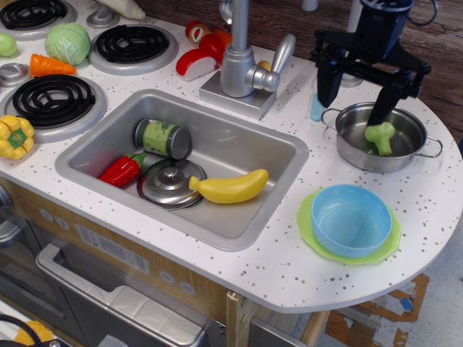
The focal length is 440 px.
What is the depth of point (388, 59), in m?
0.363
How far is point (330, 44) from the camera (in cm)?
39.6
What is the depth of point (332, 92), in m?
0.425
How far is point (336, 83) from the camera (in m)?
0.422
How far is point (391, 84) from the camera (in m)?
0.367
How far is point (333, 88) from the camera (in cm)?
42.4
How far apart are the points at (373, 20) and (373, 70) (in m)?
0.050
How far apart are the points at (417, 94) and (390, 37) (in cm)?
5.4
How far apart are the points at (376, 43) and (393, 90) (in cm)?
4.2
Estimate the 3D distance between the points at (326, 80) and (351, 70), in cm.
2.3
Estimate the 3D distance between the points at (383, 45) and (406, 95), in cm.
5.0
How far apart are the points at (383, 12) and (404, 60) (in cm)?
5.2
